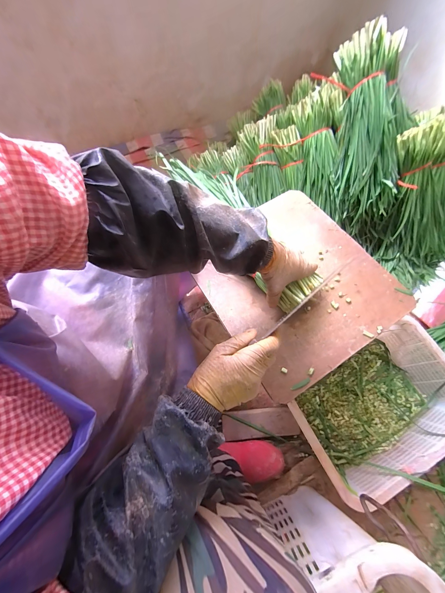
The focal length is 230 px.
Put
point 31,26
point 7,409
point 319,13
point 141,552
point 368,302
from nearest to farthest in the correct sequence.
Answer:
point 7,409, point 141,552, point 368,302, point 31,26, point 319,13

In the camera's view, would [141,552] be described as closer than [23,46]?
Yes

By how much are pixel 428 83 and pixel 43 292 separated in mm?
1613

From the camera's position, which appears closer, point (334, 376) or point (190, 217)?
point (190, 217)

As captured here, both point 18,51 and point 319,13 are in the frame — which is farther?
point 319,13

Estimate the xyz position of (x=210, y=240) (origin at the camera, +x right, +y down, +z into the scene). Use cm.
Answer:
(-1.6, -7.2, 29.6)

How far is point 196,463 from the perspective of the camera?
25.8 cm

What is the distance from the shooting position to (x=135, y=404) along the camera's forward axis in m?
0.36

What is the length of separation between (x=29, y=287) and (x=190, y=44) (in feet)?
4.56

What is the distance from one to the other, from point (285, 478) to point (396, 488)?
25.3 cm

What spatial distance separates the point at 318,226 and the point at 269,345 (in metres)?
0.40

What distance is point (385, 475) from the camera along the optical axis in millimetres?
532

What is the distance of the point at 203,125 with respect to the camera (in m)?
1.29

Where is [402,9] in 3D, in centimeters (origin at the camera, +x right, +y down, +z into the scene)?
(75.0, -120.1, 96.6)

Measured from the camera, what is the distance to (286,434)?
2.099ft

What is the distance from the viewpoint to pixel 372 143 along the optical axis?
0.68 meters

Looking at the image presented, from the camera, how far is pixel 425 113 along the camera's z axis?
918 millimetres

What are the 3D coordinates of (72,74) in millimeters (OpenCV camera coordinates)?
(-622, -922, 961)

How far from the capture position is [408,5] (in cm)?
96.0

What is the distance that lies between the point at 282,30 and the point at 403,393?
1730 millimetres

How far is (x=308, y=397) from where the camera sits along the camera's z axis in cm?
68.3

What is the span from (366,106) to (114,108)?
1074 mm

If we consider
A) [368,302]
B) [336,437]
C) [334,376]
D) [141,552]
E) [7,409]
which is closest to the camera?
[7,409]
